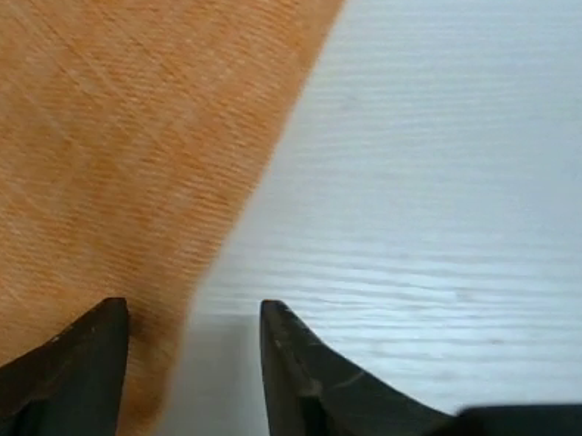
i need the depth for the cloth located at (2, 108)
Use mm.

Its depth is about 160 millimetres.

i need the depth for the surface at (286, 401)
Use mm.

Its depth is about 93 millimetres.

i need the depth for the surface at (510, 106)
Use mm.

Its depth is about 192 millimetres.

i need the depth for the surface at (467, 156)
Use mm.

Its depth is about 187 millimetres.

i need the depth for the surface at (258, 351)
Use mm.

Its depth is about 156 millimetres.

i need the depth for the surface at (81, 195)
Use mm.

Its depth is about 158 millimetres.

